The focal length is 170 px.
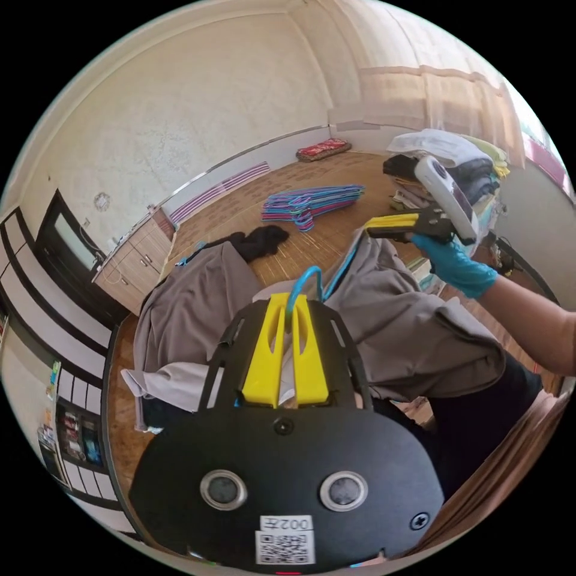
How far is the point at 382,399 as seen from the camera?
236 millimetres

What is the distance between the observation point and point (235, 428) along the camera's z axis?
4.4 cm

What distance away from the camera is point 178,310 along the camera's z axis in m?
0.534

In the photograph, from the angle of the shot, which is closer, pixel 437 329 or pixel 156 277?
pixel 437 329

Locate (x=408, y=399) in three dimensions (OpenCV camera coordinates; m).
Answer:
(0.209, 0.189, 0.220)

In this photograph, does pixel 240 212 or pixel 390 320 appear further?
pixel 240 212

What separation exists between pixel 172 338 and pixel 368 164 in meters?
1.636

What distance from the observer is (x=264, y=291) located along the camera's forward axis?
404 millimetres

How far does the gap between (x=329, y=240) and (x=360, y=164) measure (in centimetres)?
106.9

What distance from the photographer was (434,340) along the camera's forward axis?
0.222m

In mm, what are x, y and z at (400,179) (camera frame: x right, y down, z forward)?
(381, -390, 435)

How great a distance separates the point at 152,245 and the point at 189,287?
4.306 feet

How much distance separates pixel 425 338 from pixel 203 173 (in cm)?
220.7

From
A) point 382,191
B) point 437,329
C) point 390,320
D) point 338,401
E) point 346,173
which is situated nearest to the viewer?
point 338,401

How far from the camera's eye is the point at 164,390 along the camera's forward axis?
337mm

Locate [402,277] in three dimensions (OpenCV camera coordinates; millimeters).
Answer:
(258, -34, 338)

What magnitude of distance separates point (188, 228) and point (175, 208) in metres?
0.550

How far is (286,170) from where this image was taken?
60.88 inches

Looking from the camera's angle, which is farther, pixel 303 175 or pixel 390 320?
pixel 303 175

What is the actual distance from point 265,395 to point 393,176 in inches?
27.88

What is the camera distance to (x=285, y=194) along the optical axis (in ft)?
2.312

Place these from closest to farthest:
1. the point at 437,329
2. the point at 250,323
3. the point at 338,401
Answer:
1. the point at 338,401
2. the point at 250,323
3. the point at 437,329

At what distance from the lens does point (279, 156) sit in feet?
5.358
